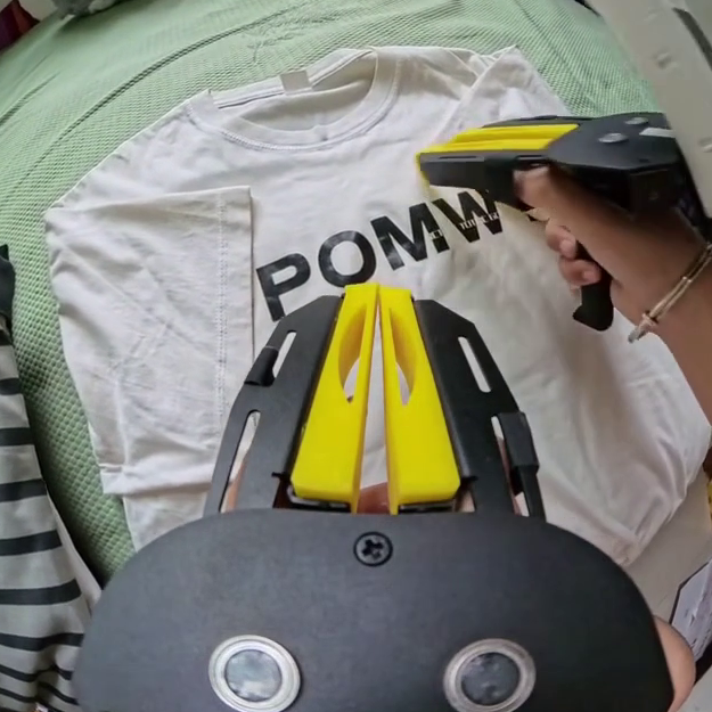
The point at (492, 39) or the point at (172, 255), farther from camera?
The point at (492, 39)
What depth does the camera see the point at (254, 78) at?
Around 303 millimetres
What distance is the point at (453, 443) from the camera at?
Around 74 millimetres
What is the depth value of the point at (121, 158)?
Around 275 millimetres
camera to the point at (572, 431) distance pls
Around 255 millimetres
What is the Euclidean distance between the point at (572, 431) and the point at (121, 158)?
Around 567 millimetres
